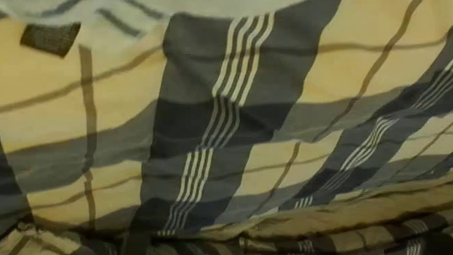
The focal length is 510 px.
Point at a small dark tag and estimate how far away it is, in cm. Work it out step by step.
Pixel: (51, 40)
Edge pixels: (20, 40), (74, 40)
Size in pixels = 74 - 20 = 54 px
Real size: about 3.4 cm
Depth = focal length * real size / size in pixels = 510 * 3.4 / 54 = 32.1 cm
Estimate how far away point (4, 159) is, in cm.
44.6
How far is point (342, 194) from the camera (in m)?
1.050
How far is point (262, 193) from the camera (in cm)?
84.5
